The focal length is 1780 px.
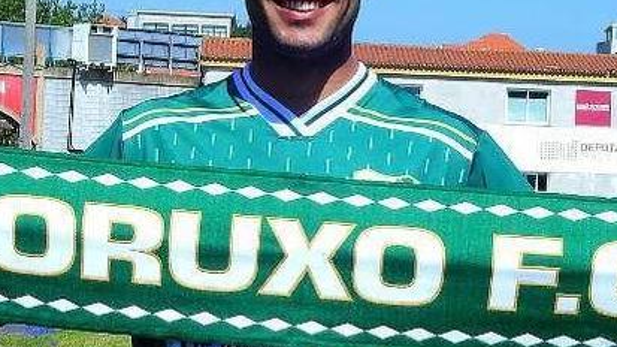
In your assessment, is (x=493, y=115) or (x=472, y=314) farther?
(x=493, y=115)

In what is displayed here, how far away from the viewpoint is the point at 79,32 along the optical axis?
203 feet

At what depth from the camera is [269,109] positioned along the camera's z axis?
3.85 meters

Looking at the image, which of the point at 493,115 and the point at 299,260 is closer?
the point at 299,260

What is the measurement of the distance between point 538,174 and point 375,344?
172ft

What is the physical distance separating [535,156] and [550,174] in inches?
28.9

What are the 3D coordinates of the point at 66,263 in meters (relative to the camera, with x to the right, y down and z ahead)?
(-0.54, 0.20, 3.94)

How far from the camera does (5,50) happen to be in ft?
207

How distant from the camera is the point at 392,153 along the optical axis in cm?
387

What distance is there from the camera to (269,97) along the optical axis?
384 cm

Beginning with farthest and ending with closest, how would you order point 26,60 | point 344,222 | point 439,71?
point 439,71
point 26,60
point 344,222

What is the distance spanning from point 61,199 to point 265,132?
478 millimetres

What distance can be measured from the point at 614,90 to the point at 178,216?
5328cm

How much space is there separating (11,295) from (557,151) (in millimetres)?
52786

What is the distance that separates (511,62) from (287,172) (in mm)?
53686

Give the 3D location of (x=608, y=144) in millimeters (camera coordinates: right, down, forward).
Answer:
(9495, -921, 56163)

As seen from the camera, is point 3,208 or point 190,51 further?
point 190,51

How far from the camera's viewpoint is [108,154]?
3.99m

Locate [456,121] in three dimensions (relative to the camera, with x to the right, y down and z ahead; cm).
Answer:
(33, -11, 393)

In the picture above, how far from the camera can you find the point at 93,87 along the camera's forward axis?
61.7 m

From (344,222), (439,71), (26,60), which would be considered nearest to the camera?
(344,222)

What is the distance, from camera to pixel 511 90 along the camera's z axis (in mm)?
56286

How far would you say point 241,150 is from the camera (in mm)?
3895
